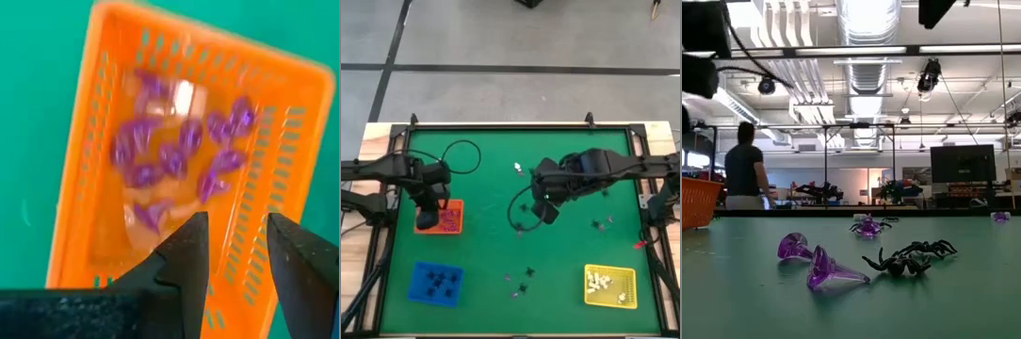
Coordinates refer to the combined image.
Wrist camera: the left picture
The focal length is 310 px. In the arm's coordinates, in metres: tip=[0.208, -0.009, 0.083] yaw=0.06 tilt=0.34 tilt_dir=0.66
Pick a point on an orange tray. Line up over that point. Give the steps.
Orange tray: pixel (77, 188)
Where the gripper would land: (189, 181)
Error right in the image ≈ -0.059 m
Error up in the image ≈ 0.009 m (measured parallel to the ground, though from here the point appears below the landing spot)
Image right, in the arm's axes = (cos(yaw), sin(yaw)) = (cos(0.06), sin(0.06)) = (0.998, 0.060)
Image up, in the arm's axes = (-sin(yaw), cos(yaw)) = (-0.060, 0.998)
Move = error right * image right + error up * image up = -0.059 * (0.998, 0.060) + 0.009 * (-0.060, 0.998) = (-0.059, 0.005) m
Goal = tip + move = (0.208, -0.009) + (-0.059, 0.005) = (0.149, -0.004) m
Distance to move = sqrt((-0.059)^2 + 0.005^2) = 0.059 m
Lined up before the move (within 0.02 m)? 0.059 >= 0.02, so no
